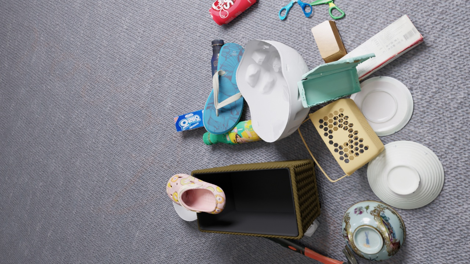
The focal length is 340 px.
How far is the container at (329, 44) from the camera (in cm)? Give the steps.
Edge pixels: (321, 22), (337, 60)
Actual size ~ 11.0 cm
Size in pixels = sqrt((337 - 321)**2 + (60 - 22)**2) = 41 px
Depth = focal length * actual size / size in pixels = 340 * 11.0 / 41 = 91.2 cm
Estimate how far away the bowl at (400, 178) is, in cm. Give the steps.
Edge pixels: (367, 174), (444, 174)
Actual size ~ 19.2 cm
Size in pixels = 444 - 367 = 77 px
Depth = focal length * actual size / size in pixels = 340 * 19.2 / 77 = 84.8 cm
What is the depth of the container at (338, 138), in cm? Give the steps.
Edge pixels: (319, 109), (360, 168)
Actual size ~ 18.7 cm
Size in pixels = sqrt((360 - 319)**2 + (168 - 109)**2) = 72 px
Depth = focal length * actual size / size in pixels = 340 * 18.7 / 72 = 88.3 cm
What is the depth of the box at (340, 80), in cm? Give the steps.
Edge pixels: (302, 77), (375, 55)
Actual size ~ 17.8 cm
Size in pixels = sqrt((375 - 302)**2 + (77 - 55)**2) = 76 px
Depth = focal length * actual size / size in pixels = 340 * 17.8 / 76 = 79.6 cm
